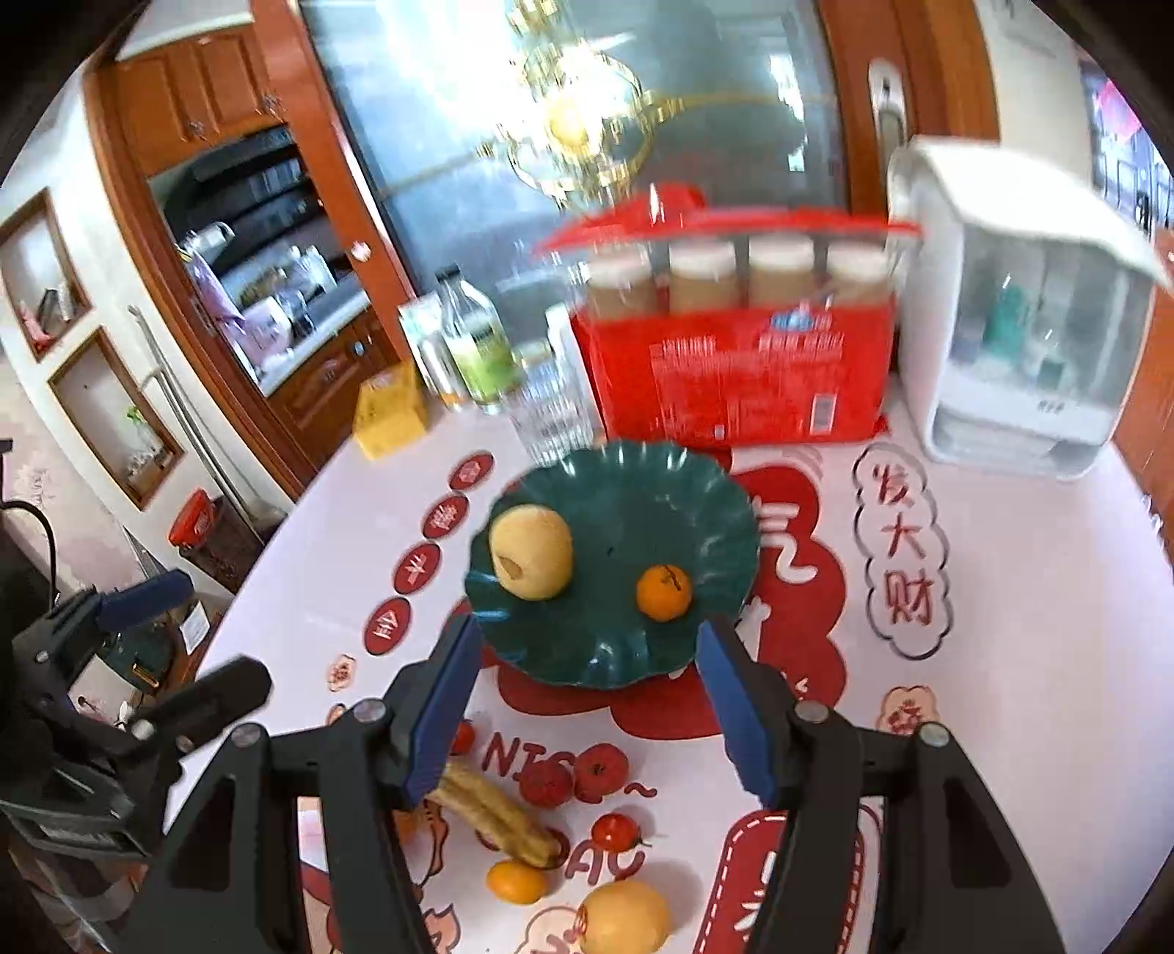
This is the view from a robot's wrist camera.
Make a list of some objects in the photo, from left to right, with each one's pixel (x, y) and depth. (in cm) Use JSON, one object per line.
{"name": "yellow box", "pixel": [391, 413], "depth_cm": 56.0}
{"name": "red tomato", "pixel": [464, 738], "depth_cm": 27.7}
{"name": "brown banana", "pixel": [465, 792], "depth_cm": 23.3}
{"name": "clear plastic bottle", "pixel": [477, 342], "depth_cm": 49.7}
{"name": "small orange fruit", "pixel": [516, 882], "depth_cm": 19.3}
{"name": "yellow pear", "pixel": [531, 545], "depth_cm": 31.3}
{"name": "clear drinking glass", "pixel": [547, 410], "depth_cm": 46.5}
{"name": "red tomato", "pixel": [612, 832], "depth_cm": 21.0}
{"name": "green scalloped plate", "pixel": [628, 507], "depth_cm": 39.3}
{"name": "small orange fruit", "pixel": [664, 591], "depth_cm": 29.9}
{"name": "red gift box", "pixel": [814, 371], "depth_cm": 33.0}

